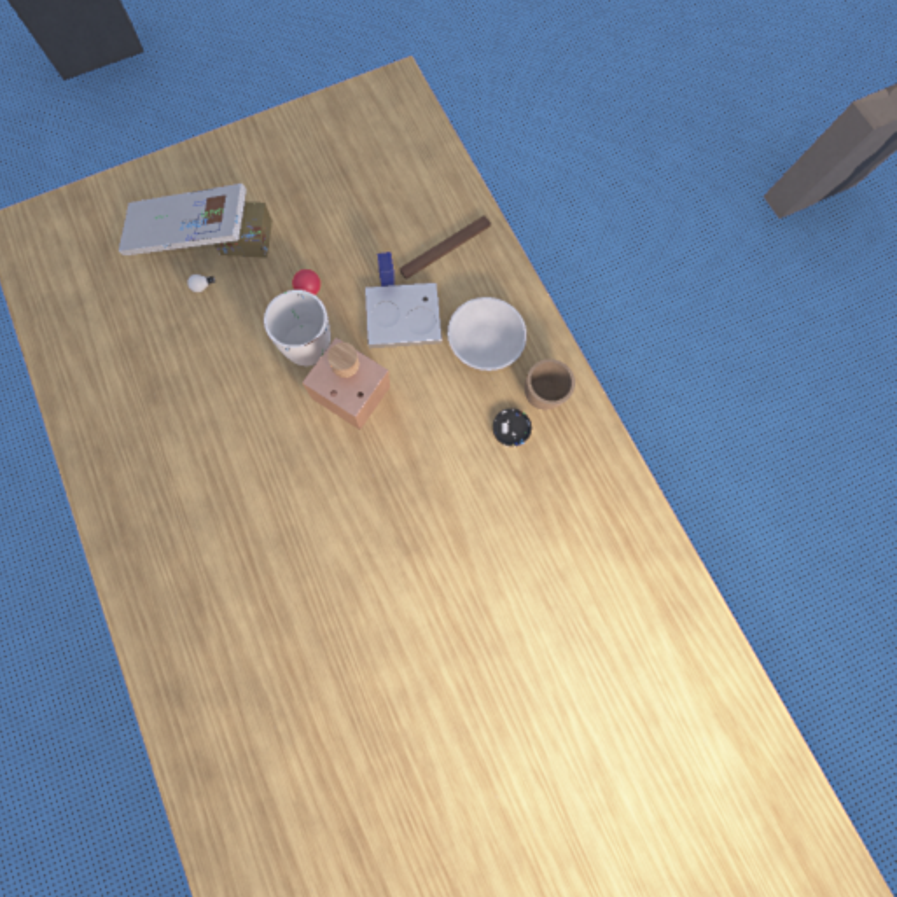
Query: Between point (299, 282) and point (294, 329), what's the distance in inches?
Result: ~2.7 inches.
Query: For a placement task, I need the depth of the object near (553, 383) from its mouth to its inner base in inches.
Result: ~2.1 inches.
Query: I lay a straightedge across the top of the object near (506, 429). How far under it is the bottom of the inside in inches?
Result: ~0.4 inches.
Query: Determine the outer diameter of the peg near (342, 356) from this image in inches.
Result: ~1.5 inches.
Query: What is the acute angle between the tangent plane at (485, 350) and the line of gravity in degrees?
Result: ~87 deg.
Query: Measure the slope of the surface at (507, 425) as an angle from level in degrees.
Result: ~1 deg.
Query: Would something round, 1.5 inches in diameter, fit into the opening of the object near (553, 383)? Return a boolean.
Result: True
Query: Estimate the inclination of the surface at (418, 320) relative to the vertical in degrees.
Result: ~89 deg.
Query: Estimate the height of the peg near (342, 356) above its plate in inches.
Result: ~1.2 inches.
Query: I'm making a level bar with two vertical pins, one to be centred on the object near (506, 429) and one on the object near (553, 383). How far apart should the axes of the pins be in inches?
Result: ~2.8 inches.
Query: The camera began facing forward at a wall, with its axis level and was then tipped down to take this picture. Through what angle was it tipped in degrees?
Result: ~77 deg.
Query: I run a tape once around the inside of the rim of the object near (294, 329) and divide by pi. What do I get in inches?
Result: ~3.1 inches.
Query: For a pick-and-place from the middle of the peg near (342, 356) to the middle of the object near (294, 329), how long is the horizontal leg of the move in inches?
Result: ~3.5 inches.
